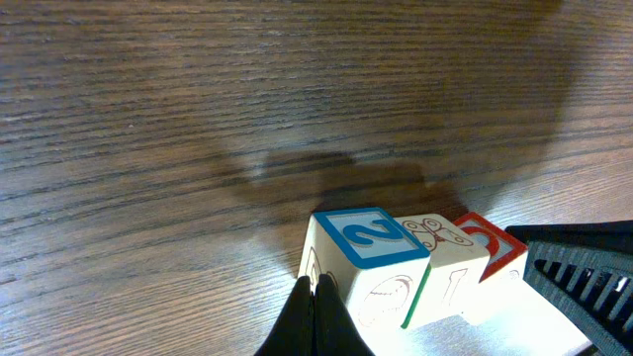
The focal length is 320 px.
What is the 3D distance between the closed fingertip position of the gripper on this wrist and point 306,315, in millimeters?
26

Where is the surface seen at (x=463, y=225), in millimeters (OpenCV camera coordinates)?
(65, 21, 141)

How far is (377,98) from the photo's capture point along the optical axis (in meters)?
0.10

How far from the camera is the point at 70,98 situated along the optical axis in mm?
68

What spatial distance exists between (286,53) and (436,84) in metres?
0.06

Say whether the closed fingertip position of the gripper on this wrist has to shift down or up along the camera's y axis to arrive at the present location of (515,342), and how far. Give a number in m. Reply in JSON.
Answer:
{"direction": "down", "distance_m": 0.106}

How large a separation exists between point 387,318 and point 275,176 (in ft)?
0.19

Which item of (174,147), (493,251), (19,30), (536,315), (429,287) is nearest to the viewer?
(19,30)

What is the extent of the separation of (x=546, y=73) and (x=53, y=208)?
0.18 meters

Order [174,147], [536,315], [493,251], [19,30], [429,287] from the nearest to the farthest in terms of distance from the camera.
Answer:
[19,30]
[174,147]
[429,287]
[493,251]
[536,315]

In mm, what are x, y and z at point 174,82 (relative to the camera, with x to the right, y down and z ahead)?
(-34, -23, 75)

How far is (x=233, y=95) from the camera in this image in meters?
0.08

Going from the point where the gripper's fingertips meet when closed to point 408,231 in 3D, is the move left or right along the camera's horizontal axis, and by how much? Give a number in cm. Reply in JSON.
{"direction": "right", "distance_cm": 3.1}

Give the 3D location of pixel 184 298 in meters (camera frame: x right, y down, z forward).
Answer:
(-0.043, 0.038, 0.103)

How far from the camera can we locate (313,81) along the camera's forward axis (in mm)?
90

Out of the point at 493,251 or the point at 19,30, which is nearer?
the point at 19,30

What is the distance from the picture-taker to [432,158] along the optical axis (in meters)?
0.12

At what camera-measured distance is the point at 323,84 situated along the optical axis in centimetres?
9.2

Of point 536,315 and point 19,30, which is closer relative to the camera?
point 19,30

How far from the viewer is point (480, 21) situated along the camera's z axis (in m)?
0.11

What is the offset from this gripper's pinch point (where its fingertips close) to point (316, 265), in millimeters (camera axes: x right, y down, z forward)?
(1, -5, 12)

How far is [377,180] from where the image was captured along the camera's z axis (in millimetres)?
117

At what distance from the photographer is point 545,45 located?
126 mm

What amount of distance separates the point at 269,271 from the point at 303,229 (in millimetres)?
19

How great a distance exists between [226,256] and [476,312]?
0.341 feet

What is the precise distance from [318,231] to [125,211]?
0.183 ft

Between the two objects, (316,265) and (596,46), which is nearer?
(316,265)
